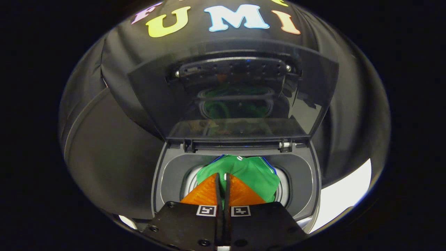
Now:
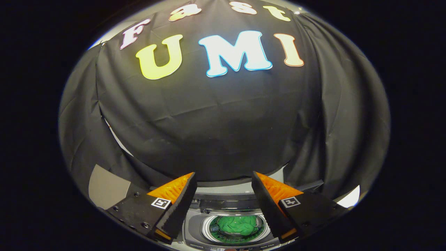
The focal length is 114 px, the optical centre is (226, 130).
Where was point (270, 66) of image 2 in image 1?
[267, 27]
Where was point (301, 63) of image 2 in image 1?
[297, 32]
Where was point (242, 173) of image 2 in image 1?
hidden
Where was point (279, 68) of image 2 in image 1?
[277, 31]
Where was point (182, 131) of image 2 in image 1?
hidden
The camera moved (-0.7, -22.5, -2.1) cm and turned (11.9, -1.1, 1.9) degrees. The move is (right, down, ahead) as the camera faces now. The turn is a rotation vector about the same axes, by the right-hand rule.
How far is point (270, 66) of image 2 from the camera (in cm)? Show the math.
Same point in image 1: (267, 27)
Lens distortion: too large to triangulate
Depth ≈ 51.2 cm
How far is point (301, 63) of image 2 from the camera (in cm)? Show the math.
Same point in image 1: (297, 32)
Lens distortion: too large to triangulate
Depth ≈ 49.5 cm
